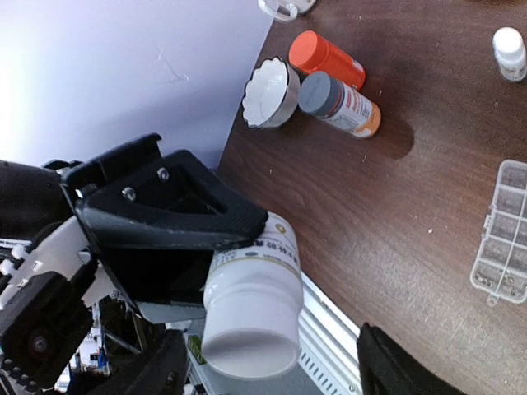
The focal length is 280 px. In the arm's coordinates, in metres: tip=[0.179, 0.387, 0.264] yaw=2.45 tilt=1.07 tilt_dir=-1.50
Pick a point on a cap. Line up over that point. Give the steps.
Cap: at (319, 96)
Going straight down, the gripper lands at: (456, 283)
Error right in the picture: about -0.078 m
Error up in the picture: about 0.208 m
Picture right, in the arm's axes = (cos(yaw), sin(yaw)) = (cos(2.45), sin(2.45)) = (-0.770, 0.638)
Picture up, in the arm's axes = (-sin(yaw), cos(yaw)) = (-0.638, -0.770)
Move = error right * picture right + error up * picture up = -0.078 * (-0.770, 0.638) + 0.208 * (-0.638, -0.770) = (-0.073, -0.210) m
New position = tip + move = (0.179, 0.387) + (-0.073, -0.210) = (0.106, 0.177) m
Length of the move = sqrt((-0.073)^2 + (-0.210)^2) = 0.222 m
Lined up before moving (within 0.02 m)? 0.222 >= 0.02, so no
